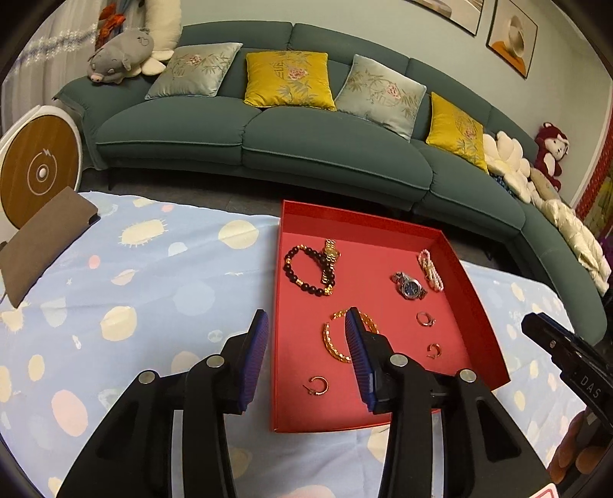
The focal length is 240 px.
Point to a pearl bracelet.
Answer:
[431,270]

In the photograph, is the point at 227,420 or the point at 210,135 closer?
the point at 227,420

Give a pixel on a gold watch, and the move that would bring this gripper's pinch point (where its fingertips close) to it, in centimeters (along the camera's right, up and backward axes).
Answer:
(330, 255), offset (2.8, 3.8, -15.2)

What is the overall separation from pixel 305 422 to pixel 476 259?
52.52 inches

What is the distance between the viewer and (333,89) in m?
0.968

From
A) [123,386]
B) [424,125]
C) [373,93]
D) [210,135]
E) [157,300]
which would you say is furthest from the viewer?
[424,125]

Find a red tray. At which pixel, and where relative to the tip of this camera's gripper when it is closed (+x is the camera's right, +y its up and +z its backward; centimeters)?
[487,326], offset (20.8, -4.5, -7.8)

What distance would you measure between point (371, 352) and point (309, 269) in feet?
0.635

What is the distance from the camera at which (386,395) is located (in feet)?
0.215

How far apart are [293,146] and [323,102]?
420 millimetres

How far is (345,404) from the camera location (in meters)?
0.175

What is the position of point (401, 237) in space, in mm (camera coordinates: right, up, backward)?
(134, 29, -323)

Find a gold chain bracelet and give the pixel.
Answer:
[333,341]

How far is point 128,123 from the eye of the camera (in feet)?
2.034

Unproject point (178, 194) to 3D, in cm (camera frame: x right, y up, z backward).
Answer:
(-59.4, 29.3, -95.2)

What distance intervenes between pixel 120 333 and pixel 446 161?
1.164m

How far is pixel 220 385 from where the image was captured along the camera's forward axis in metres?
0.068

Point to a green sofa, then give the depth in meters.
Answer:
(307,146), 0.715 meters

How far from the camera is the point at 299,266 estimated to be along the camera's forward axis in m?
0.273

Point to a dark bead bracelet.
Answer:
(297, 274)

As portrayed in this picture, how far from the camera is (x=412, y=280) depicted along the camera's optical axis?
27.2cm

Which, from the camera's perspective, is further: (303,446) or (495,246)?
(495,246)

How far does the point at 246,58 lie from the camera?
0.861 metres
